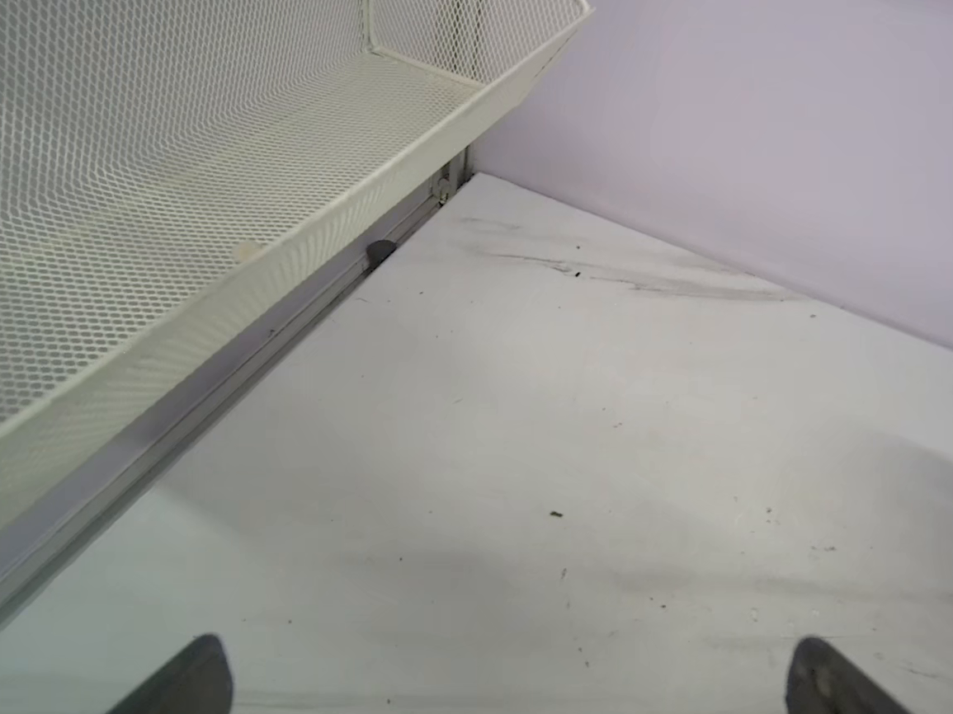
Operator: I need the distance between the fingertips and the white perforated basket at (97, 87). (in centimetres) Answer in a sentence.
Robot: Distance from the claw tips to the white perforated basket at (97, 87) is estimated at 23.5 centimetres.
